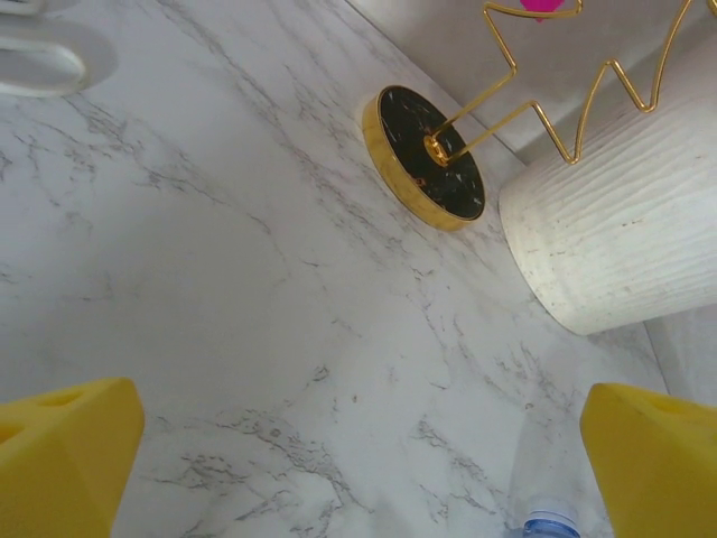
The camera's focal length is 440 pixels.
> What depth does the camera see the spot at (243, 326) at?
23.1 centimeters.
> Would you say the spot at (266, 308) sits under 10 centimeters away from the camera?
no
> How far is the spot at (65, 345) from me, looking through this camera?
About 17.4 centimeters.
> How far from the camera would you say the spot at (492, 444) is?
I'd estimate 32.6 centimeters.
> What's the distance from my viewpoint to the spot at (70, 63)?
The spot at (70, 63) sits about 22.4 centimeters away.
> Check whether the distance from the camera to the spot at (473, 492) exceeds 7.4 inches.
yes
